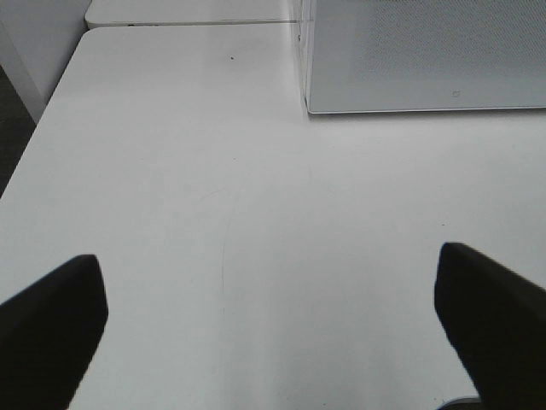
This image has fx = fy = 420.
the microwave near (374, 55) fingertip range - 401 millimetres
